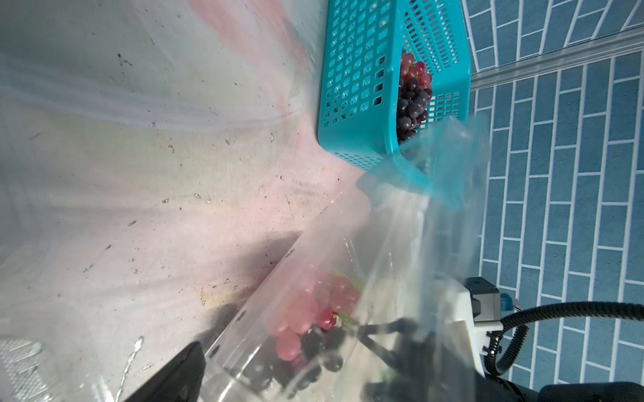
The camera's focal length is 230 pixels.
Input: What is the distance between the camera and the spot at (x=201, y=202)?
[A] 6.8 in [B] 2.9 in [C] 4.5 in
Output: A
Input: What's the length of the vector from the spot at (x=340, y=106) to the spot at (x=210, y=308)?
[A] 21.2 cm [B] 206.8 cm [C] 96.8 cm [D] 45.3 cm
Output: A
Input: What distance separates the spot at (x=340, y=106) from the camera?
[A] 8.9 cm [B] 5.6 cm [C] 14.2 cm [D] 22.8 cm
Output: D
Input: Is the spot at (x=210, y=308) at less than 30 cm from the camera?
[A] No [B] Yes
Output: B
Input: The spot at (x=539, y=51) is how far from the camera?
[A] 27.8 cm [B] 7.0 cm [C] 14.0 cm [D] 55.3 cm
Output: D
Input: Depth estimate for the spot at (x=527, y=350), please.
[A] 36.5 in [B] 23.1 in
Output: B
